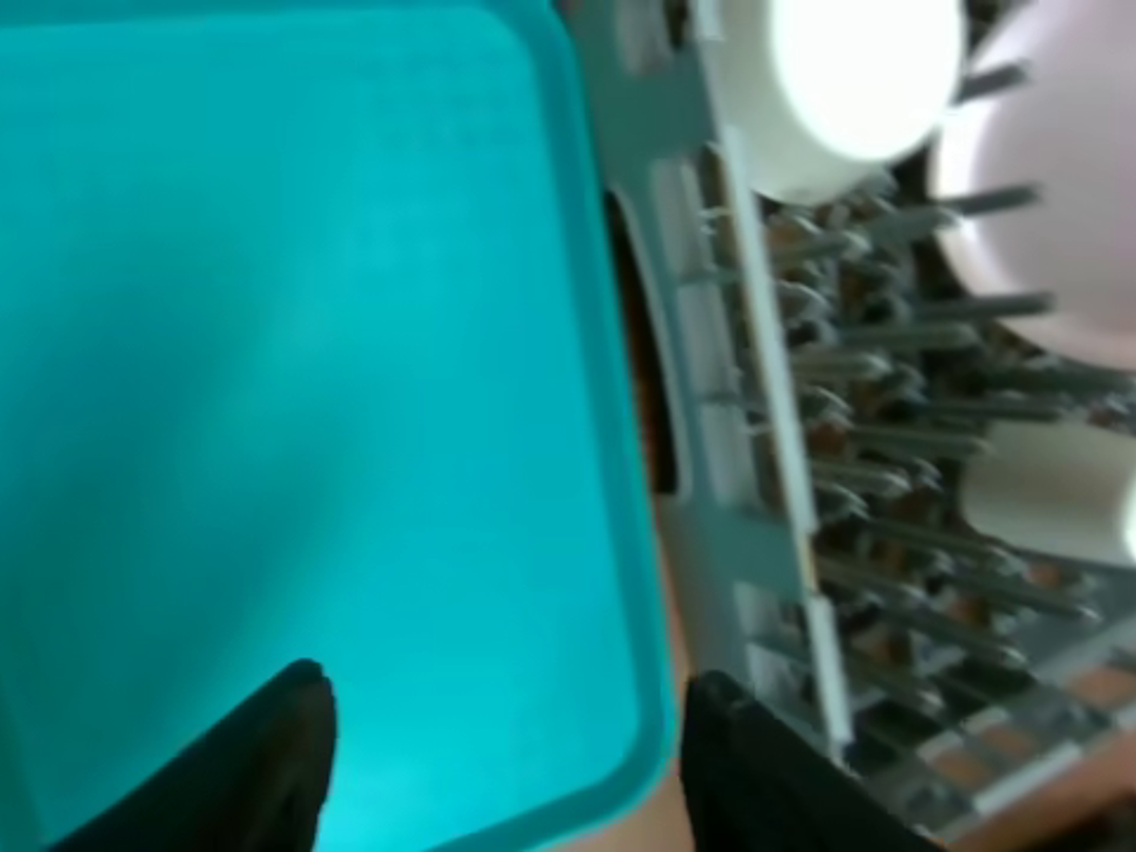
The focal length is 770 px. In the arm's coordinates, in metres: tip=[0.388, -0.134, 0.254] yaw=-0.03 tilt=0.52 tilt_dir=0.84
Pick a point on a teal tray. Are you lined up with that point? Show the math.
Teal tray: pixel (202, 244)
Spot straight below the gripper: (306, 465)
Gap right in the image ≈ -0.041 m
Gap up in the image ≈ 0.093 m
Image right, in the arm's axes = (cos(yaw), sin(yaw)) = (cos(-0.03), sin(-0.03)) = (1.000, -0.030)
Image up, in the arm's axes = (-sin(yaw), cos(yaw)) = (0.030, 1.000)
Move = gap right × image right + gap up × image up = -0.041 × (1.000, -0.030) + 0.093 × (0.030, 1.000) = (-0.038, 0.094) m
New position = tip + move = (0.388, -0.134) + (-0.038, 0.094) = (0.350, -0.040) m
Length of the move = √((-0.038)² + 0.094²) = 0.101 m
Lined up (within 0.02 m)? 0.101 ≥ 0.02, so no
